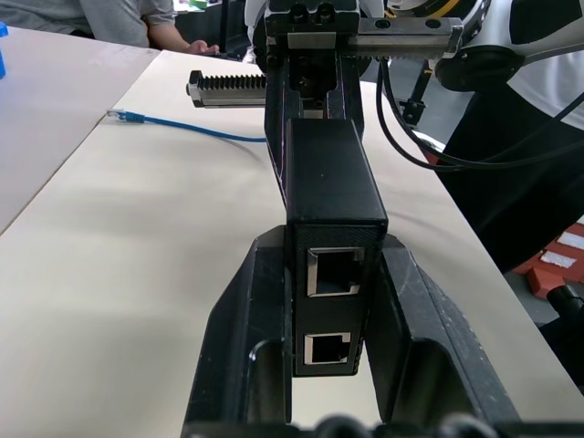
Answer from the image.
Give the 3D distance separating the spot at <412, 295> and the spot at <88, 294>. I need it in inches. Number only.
8.7

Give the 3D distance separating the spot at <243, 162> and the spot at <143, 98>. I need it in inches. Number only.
7.6

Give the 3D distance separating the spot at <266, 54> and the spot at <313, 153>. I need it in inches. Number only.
2.7

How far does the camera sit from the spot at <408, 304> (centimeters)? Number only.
6.4

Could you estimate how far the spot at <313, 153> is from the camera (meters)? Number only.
0.081

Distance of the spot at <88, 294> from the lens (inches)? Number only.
8.9

